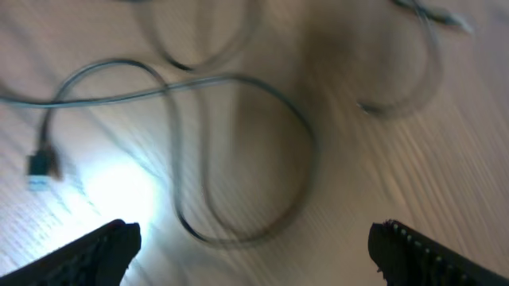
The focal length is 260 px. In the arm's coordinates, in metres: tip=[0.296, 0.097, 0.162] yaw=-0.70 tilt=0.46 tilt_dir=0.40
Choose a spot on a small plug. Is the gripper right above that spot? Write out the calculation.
Small plug: at (40, 160)
Going straight down, the gripper lands at: (218, 168)
Error right in the image ≈ -0.156 m
Error up in the image ≈ 0.011 m
Image right, in the arm's axes = (cos(yaw), sin(yaw)) = (cos(-0.70), sin(-0.70)) = (0.765, -0.644)
Image up, in the arm's axes = (-sin(yaw), cos(yaw)) = (0.644, 0.765)
Move = error right · image right + error up · image up = -0.156 · (0.765, -0.644) + 0.011 · (0.644, 0.765) = (-0.112, 0.109) m
Target = tip + move = (0.296, 0.097) + (-0.112, 0.109) = (0.184, 0.206) m
Length of the move = √((-0.112)² + 0.109²) = 0.156 m
Lined up (within 0.02 m)? 0.156 ≥ 0.02, so no
